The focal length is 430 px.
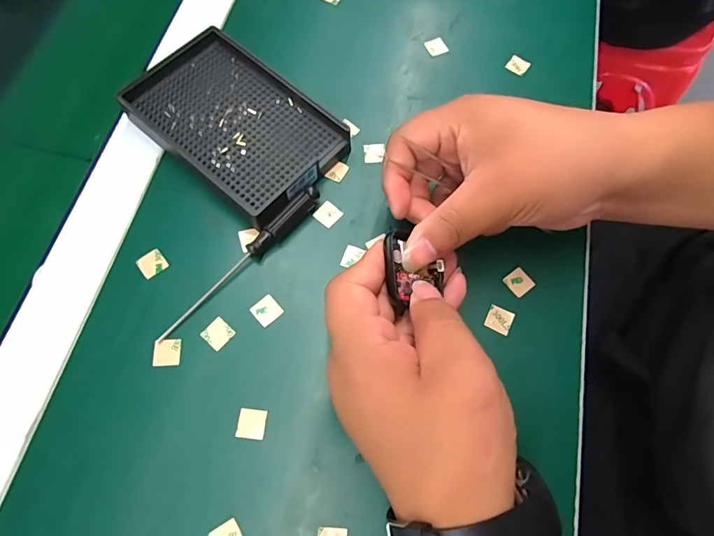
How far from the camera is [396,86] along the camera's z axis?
1.087 feet

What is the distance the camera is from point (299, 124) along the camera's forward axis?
0.977ft

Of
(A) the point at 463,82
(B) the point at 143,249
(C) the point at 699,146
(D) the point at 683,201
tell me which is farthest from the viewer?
(A) the point at 463,82

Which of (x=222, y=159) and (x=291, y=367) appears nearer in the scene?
(x=291, y=367)

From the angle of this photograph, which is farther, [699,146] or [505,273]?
[505,273]

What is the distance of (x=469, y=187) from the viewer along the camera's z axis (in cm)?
22.8

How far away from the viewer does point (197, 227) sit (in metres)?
0.28

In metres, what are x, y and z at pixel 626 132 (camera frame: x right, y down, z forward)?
(0.133, -0.067, 0.211)

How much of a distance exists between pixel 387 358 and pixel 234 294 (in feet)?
0.41

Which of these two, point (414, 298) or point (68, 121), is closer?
point (414, 298)

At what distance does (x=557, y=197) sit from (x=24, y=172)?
3.884 feet

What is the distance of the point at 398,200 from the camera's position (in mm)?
247

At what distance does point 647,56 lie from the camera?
788 mm

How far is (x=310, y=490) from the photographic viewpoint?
230mm

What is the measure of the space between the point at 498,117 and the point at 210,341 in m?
0.21

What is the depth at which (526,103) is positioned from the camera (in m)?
0.23

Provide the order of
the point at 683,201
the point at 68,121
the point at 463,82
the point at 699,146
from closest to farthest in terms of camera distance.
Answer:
the point at 699,146
the point at 683,201
the point at 463,82
the point at 68,121

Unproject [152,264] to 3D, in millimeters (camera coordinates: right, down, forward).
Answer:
(-130, -2, 271)

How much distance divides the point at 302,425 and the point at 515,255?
17.1 centimetres

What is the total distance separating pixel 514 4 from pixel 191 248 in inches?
13.35

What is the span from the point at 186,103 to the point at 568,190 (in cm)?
25.3

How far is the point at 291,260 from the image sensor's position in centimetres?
27.7

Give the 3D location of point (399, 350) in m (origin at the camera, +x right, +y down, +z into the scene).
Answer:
(0.019, 0.036, 0.188)
